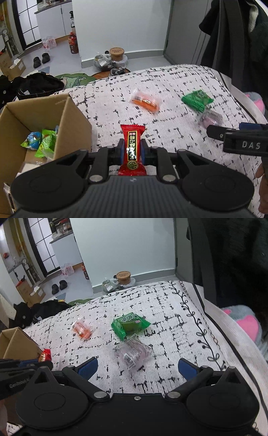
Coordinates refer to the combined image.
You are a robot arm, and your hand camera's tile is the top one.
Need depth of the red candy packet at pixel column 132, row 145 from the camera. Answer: 5.5in
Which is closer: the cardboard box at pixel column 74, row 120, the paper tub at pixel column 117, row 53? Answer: the cardboard box
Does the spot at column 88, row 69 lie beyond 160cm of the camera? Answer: no
